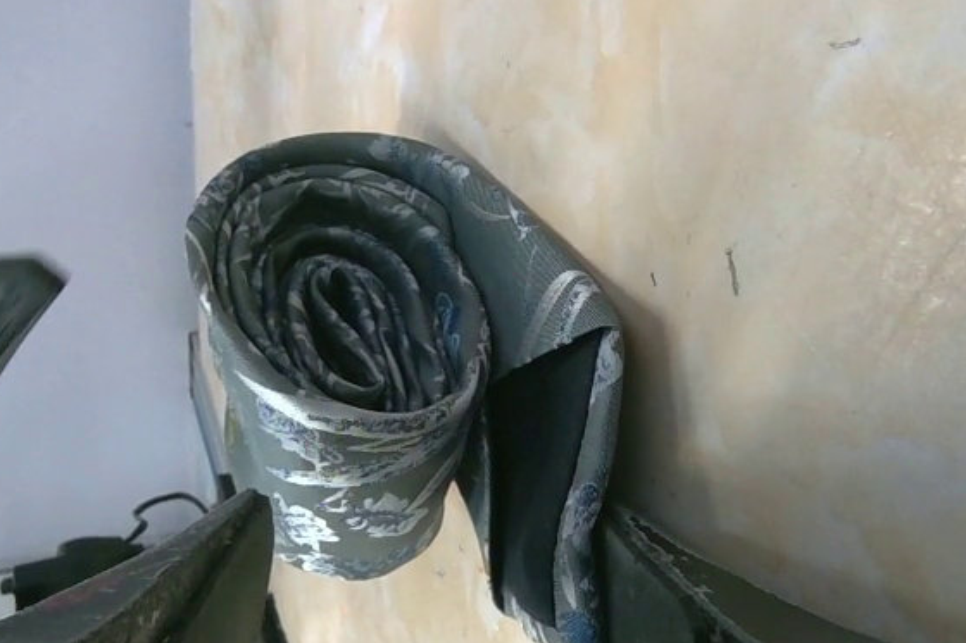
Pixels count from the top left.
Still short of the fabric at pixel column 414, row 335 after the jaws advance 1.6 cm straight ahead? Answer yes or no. Yes
